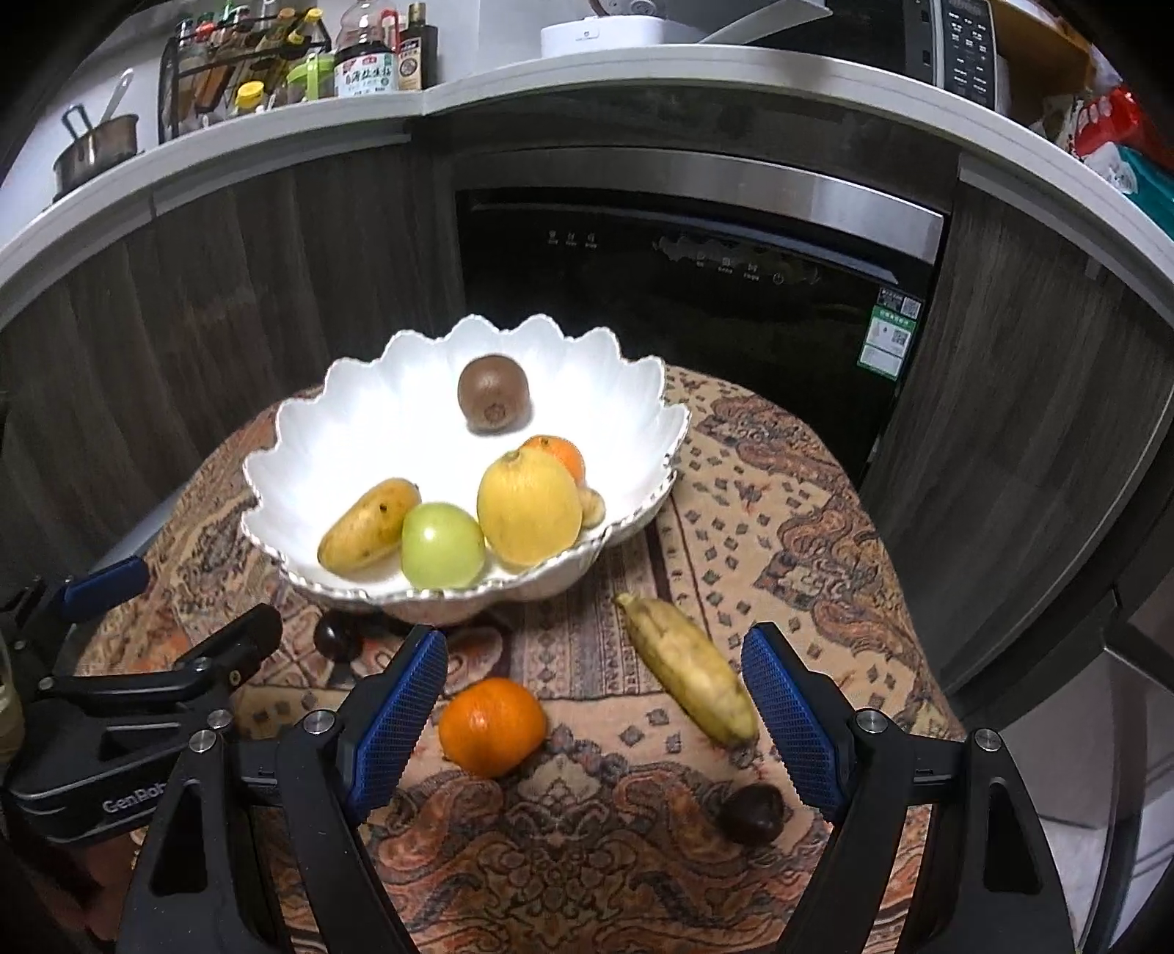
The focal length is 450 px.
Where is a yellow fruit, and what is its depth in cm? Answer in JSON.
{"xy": [527, 498], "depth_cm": 21.4}
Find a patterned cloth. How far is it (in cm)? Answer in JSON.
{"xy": [596, 846], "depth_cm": 15.0}
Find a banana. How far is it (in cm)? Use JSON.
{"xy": [670, 643], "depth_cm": 20.0}
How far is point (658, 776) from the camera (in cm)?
17.4
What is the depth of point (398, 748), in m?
0.079
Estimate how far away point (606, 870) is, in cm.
14.2
